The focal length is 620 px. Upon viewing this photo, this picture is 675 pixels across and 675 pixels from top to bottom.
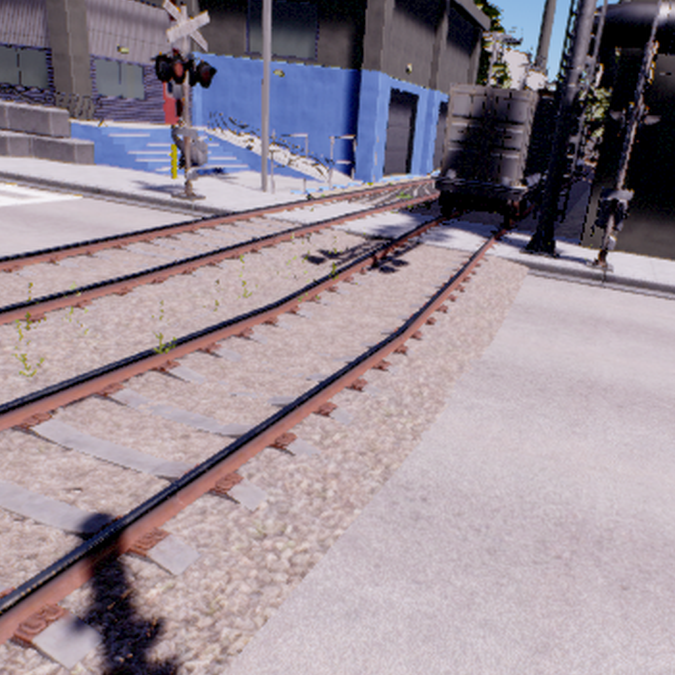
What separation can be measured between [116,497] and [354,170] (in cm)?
2828

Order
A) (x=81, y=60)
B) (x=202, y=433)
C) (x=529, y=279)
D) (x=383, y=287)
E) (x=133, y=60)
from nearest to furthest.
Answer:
(x=202, y=433), (x=383, y=287), (x=529, y=279), (x=81, y=60), (x=133, y=60)

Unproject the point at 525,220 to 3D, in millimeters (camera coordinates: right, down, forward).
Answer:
(7264, -4459, 22952)

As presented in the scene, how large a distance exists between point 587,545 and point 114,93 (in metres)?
30.0

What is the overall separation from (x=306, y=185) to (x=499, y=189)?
36.7 ft

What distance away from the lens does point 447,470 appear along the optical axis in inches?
237

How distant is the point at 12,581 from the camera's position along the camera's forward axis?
4.17 m

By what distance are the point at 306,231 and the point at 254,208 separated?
97.4 inches

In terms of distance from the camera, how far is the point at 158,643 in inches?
148

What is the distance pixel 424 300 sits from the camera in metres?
11.4

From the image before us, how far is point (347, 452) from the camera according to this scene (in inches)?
239

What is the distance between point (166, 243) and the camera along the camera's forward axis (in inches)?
552

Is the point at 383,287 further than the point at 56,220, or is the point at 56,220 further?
the point at 56,220

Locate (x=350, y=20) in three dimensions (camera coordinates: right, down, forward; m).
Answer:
(0.87, -14.88, 30.15)

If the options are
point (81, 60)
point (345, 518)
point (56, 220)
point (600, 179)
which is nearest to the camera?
point (345, 518)

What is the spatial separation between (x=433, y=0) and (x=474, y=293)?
3043 cm

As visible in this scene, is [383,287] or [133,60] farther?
[133,60]

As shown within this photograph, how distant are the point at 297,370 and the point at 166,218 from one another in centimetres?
1130

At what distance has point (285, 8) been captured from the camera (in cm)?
3143

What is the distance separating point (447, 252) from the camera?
51.4 ft

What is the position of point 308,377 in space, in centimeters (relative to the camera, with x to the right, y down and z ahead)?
(-31, 51, 772)

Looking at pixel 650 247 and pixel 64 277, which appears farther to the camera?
pixel 650 247

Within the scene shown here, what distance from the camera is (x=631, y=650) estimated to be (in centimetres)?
386
